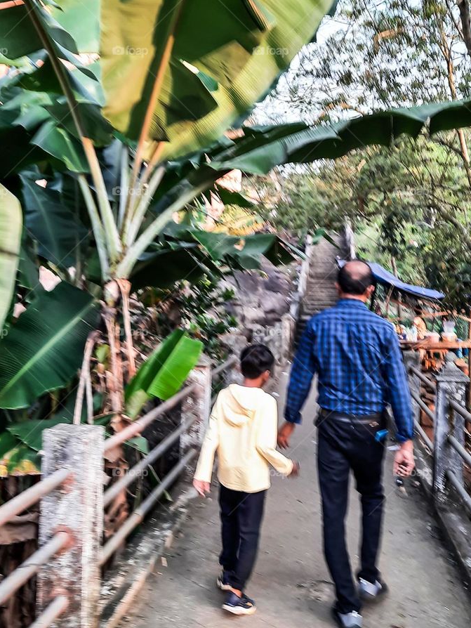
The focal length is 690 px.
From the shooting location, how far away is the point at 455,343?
14920 mm

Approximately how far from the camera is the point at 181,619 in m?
3.98

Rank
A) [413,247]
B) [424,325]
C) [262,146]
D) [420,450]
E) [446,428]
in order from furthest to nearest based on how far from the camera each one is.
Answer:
[424,325] > [413,247] > [420,450] > [446,428] > [262,146]

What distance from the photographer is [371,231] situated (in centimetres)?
2739

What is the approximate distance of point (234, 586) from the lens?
4.03 meters

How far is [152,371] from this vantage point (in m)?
4.22

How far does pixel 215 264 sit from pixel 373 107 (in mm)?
6293

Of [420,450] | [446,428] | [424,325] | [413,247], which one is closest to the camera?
[446,428]

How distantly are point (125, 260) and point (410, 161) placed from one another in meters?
7.07

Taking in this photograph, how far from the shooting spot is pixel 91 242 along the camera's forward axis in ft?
17.1

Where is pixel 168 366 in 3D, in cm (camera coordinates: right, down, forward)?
(-39, 31, 415)

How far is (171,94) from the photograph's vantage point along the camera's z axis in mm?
4082

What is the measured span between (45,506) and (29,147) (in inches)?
109

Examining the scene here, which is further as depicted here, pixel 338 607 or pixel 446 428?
pixel 446 428

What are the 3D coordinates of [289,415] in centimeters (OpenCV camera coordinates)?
(30, 57, 391)

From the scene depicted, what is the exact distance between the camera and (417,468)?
24.4 ft

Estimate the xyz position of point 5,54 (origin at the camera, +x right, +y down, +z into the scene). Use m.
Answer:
(-1.44, -1.63, 4.35)

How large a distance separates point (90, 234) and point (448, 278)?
5888 mm

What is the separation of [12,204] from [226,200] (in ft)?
8.82

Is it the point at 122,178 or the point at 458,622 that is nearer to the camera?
the point at 458,622

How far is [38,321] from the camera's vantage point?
4238 millimetres

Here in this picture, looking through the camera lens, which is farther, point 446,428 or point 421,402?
point 421,402

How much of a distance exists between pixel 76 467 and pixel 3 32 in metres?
2.73
